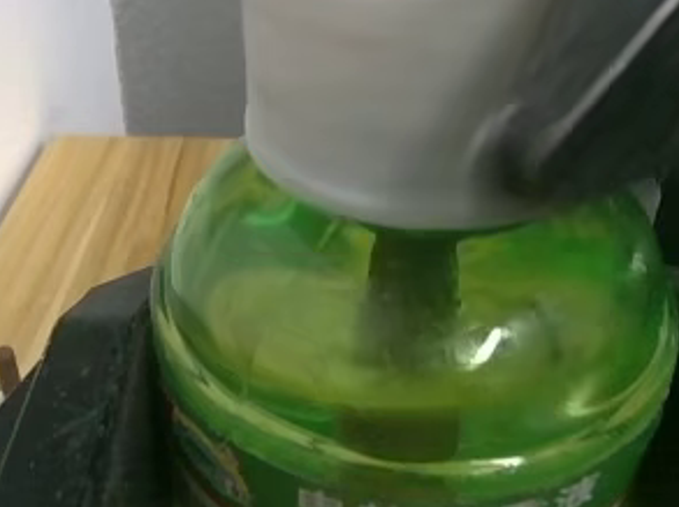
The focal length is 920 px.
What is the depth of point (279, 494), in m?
0.07
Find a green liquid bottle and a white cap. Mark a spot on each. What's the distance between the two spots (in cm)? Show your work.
Green liquid bottle: at (411, 406), depth ≈ 6.1 cm
White cap: at (418, 8), depth ≈ 5.5 cm
Difference in the image plane ≈ 2.5 cm
Depth difference = 6.1 − 5.5 = 0.6 cm
Total distance = √(difference in the image plane² + depth difference²) = √(2.5² + 0.6²) = 2.6 cm
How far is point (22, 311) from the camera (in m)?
0.43
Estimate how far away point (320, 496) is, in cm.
6.3
